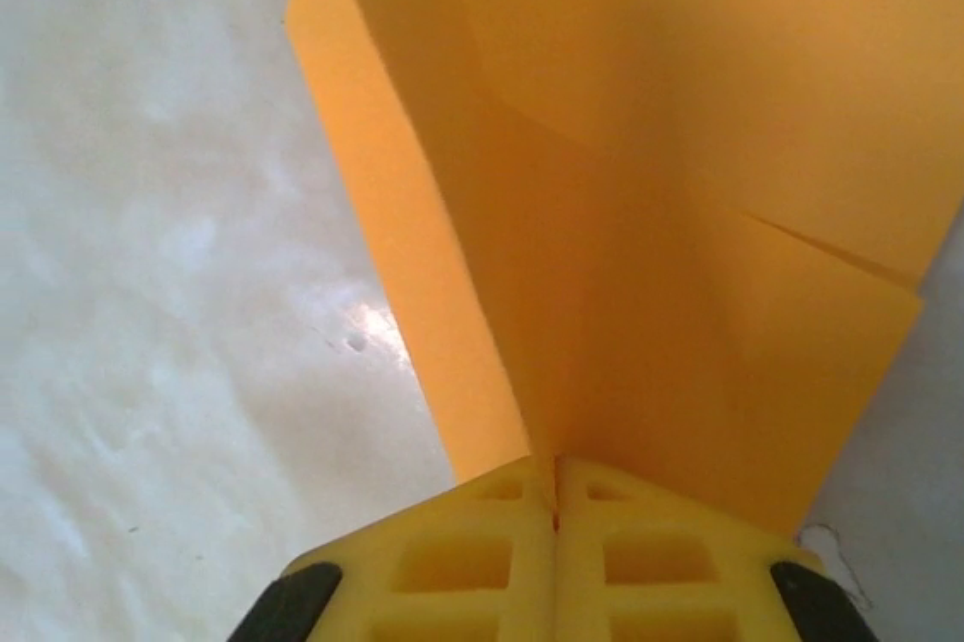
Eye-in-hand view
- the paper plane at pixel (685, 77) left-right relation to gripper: Right.
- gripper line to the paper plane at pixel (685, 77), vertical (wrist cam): Up by 0.05 meters.
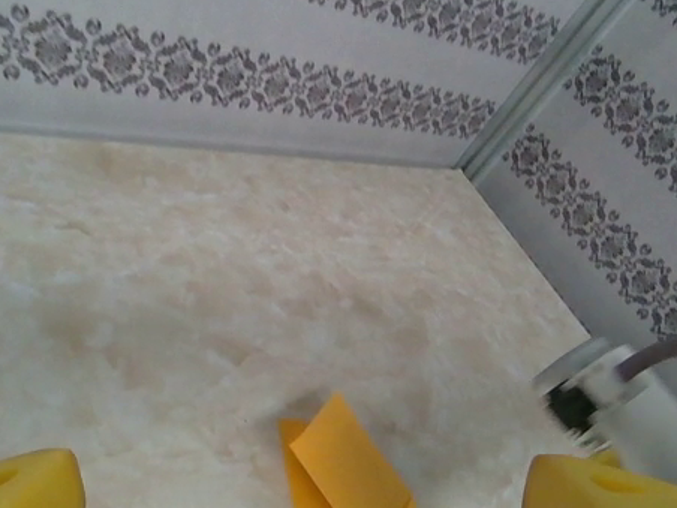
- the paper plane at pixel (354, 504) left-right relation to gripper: Right.
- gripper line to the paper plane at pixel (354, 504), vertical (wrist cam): Down by 0.24 meters.
